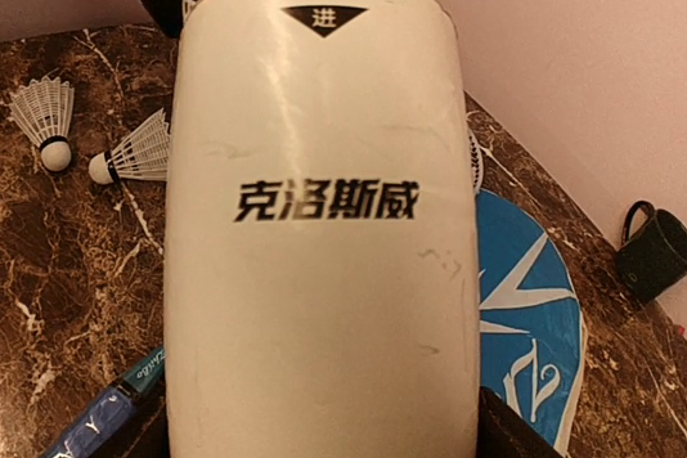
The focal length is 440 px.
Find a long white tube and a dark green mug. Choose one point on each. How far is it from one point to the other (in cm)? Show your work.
Long white tube: pixel (322, 265), depth ≈ 5.9 cm
Dark green mug: pixel (658, 250), depth ≈ 40.4 cm
Offset across the image ≈ 39.1 cm
Depth offset = 40.4 - 5.9 = 34.5 cm
Distance = √(offset across the image² + depth offset²) = √(39.1² + 34.5²) = 52.1 cm
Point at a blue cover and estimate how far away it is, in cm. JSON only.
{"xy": [528, 306], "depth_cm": 36.2}
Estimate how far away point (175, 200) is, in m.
0.070
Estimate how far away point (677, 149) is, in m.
0.432
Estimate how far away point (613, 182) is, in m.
0.514
